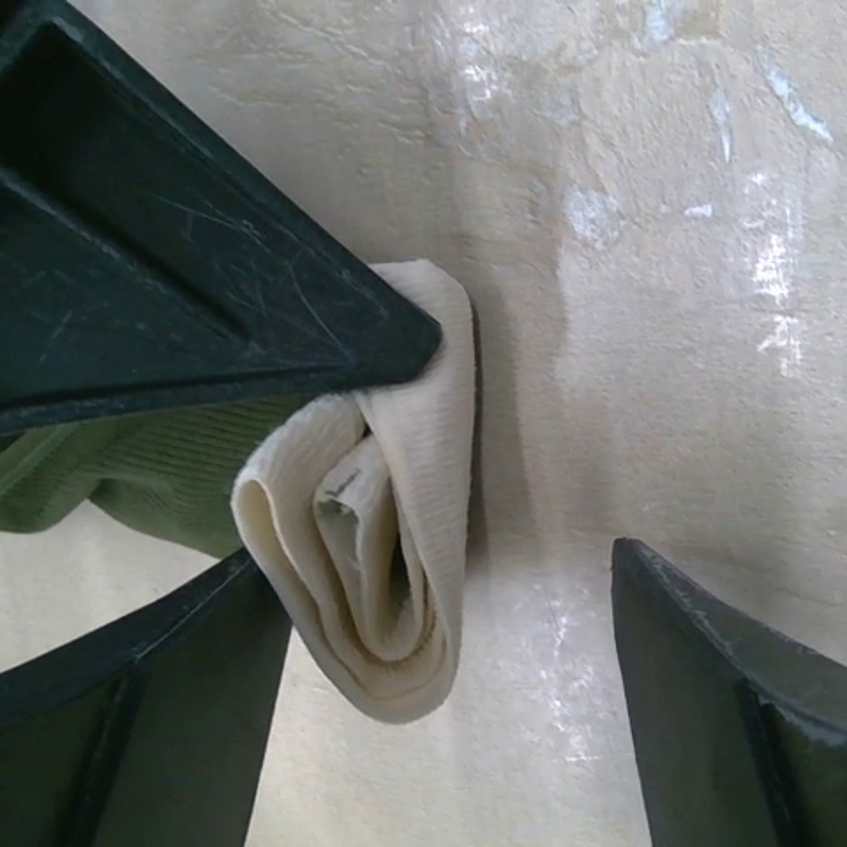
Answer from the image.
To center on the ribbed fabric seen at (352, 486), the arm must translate left.
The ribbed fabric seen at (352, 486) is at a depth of 13.5 cm.
